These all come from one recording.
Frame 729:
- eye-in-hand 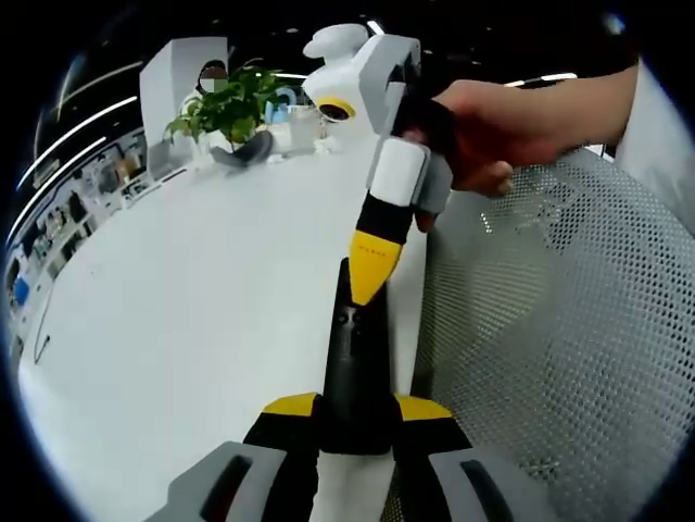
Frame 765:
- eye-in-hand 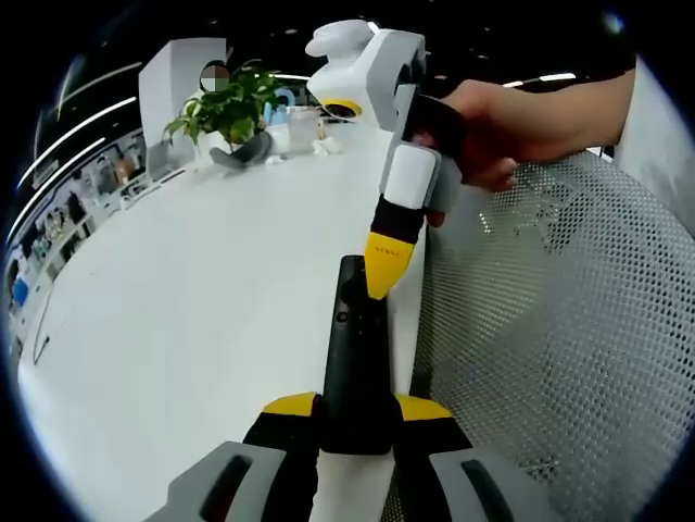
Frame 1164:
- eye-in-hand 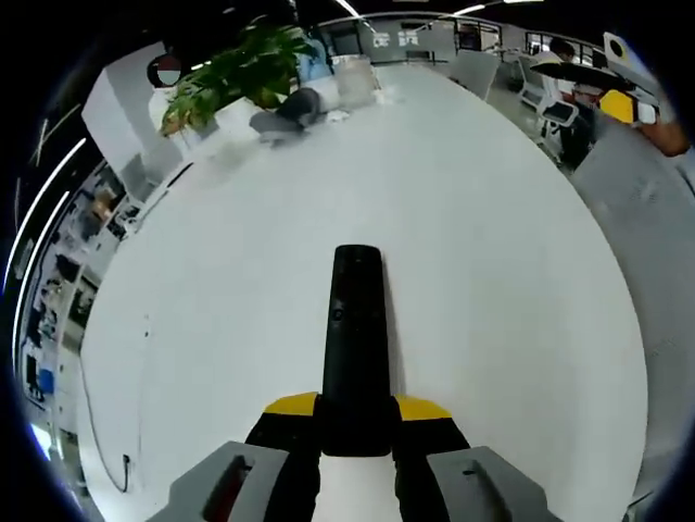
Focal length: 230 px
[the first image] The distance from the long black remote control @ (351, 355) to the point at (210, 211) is 13.7 inches.
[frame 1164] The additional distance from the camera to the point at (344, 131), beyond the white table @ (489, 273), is 7.3 inches.
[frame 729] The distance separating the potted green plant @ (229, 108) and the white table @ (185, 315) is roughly 22.5 inches.
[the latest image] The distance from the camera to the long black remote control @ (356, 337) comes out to 4.8 inches.
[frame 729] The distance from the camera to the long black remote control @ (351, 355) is 5.1 inches.
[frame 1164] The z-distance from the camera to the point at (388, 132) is 12.4 inches.
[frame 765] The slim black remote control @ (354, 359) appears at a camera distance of 4.7 inches.
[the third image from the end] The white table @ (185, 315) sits 6.5 inches from the camera.
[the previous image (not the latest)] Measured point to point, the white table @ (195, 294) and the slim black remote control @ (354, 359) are 6.9 inches apart.
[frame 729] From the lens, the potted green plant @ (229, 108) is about 15.9 inches away.
